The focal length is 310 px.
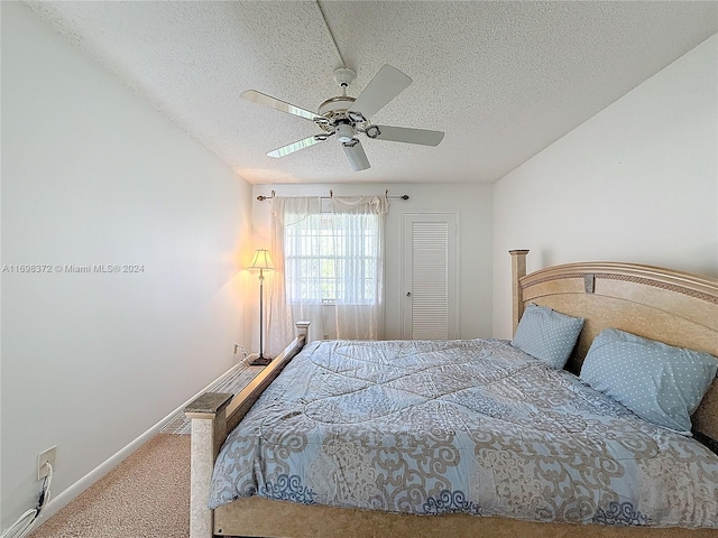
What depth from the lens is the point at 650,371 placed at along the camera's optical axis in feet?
4.78

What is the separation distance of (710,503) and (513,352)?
1311 millimetres

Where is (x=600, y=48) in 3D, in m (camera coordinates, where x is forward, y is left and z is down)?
(1.66, -1.28, -1.17)

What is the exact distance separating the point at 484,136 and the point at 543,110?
1.75 feet

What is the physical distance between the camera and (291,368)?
2.14m

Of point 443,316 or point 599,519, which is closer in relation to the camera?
point 599,519

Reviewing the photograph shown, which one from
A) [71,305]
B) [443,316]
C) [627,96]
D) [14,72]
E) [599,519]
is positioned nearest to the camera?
[599,519]

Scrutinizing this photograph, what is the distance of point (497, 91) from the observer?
206 cm

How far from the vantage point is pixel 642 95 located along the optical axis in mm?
1950

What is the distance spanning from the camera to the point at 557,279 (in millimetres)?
2508

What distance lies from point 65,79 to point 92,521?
2.30m

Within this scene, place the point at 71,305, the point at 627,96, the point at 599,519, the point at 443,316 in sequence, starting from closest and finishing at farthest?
the point at 599,519
the point at 71,305
the point at 627,96
the point at 443,316

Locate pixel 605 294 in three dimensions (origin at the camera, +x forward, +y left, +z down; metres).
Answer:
(2.03, -1.60, 0.16)

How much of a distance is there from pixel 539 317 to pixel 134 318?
2.98 meters

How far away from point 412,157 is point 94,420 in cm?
331

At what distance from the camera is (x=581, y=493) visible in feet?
3.84

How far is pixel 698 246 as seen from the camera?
162cm

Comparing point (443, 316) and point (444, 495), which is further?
point (443, 316)

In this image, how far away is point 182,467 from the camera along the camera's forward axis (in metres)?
1.99

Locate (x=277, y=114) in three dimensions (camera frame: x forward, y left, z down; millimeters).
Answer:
(2361, 615, -1167)

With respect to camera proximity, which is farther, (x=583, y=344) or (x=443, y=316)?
(x=443, y=316)

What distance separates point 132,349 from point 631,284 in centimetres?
320

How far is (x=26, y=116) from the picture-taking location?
58.0 inches
